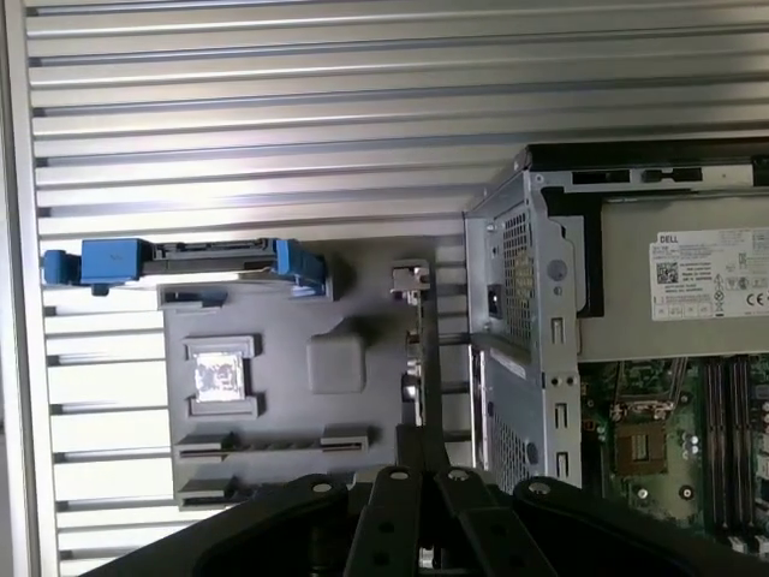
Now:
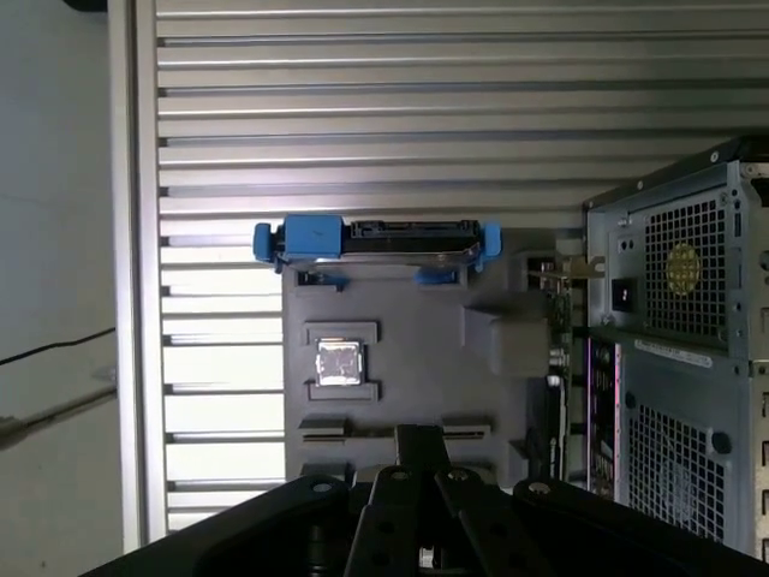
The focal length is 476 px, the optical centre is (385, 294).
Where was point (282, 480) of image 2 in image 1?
[172, 496]
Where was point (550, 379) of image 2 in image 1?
[408, 389]
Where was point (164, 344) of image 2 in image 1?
[49, 364]
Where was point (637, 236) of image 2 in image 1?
[500, 241]
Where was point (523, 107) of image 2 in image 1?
[398, 115]
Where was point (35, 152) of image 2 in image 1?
out of view
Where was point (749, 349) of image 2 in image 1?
[541, 360]
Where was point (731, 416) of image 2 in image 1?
[536, 427]
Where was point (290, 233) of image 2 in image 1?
[85, 258]
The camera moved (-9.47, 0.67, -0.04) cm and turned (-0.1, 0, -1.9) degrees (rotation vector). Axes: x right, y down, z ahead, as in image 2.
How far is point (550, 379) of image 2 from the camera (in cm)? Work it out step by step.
In image 1: (408, 389)
Lens distortion: small
Without the rotation = (408, 389) rotated by (0.1, 0, 1.9) degrees = (405, 389)
Disparity in x = 405 - 550 = -145 px
Pixels from centre = 405 - 385 = 20 px
Depth = (focal length * move right - pixels from centre * move ahead) / disparity = (476 * (-9.47) - 20 * (-0.04)) / (-145) = (-4507.72 - (-0.8)) / (-145) = -4506.92 / (-145) = 31.1 cm
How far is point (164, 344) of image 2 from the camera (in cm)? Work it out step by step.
In image 1: (49, 364)
Lens distortion: small
Without the rotation = (49, 364) rotated by (0.1, 0, 1.9) degrees = (47, 352)
Disparity in x = 47 - 164 = -117 px
Pixels from centre = 47 - 385 = -338 px
Depth = (focal length * move right - pixels from centre * move ahead) / disparity = (476 * (-9.47) - (-338) * (-0.04)) / (-117) = (-4507.72 - 13.52) / (-117) = -4521.24 / (-117) = 38.6 cm
